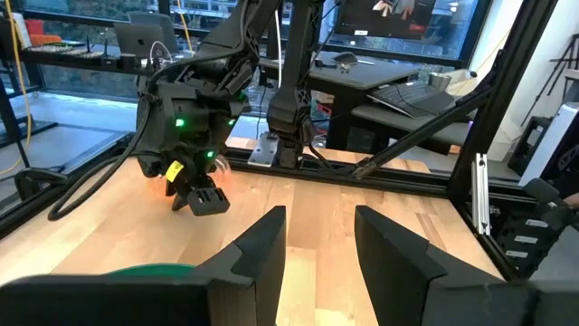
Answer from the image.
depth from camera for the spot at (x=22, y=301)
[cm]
It's about 3.6 centimeters away.
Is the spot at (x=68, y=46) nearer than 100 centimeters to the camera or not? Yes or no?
No.
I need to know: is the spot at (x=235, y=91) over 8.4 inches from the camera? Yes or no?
Yes.
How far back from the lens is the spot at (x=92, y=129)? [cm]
Estimated at 263.2 centimeters.
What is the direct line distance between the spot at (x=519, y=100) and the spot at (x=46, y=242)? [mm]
Close to 3707 millimeters.
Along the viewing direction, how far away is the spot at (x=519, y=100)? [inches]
The spot at (x=519, y=100) sits about 114.4 inches away.
